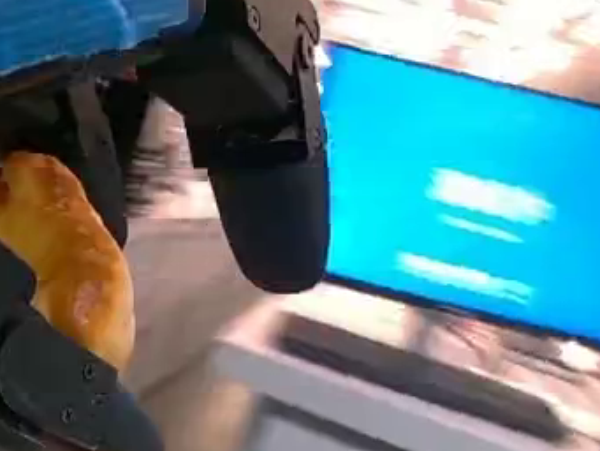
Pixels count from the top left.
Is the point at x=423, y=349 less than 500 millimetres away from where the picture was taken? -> no
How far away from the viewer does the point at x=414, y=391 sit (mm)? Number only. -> 1003
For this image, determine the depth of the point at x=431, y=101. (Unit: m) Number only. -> 1.004
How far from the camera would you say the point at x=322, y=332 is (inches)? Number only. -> 43.9
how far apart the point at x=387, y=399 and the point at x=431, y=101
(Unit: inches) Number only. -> 16.4
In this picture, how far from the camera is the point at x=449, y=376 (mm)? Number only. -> 1089
